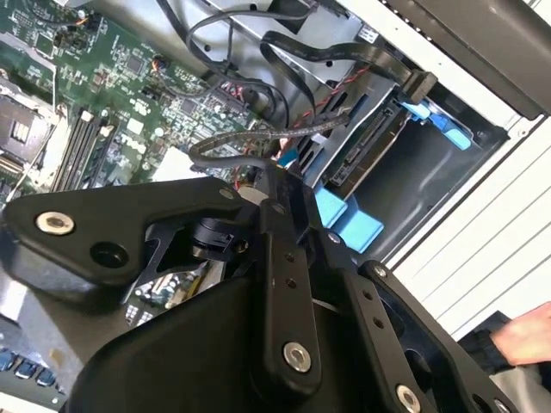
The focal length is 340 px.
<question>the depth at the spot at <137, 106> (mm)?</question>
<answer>325</answer>
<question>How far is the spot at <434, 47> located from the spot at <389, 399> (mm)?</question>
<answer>159</answer>
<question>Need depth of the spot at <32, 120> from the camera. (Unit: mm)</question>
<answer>331</answer>
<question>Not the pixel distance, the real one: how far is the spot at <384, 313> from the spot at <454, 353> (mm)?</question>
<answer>23</answer>
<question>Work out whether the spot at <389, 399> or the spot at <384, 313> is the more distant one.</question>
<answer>spot at <384, 313></answer>
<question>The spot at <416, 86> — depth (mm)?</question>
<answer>146</answer>
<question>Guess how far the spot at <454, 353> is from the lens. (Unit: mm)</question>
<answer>92</answer>
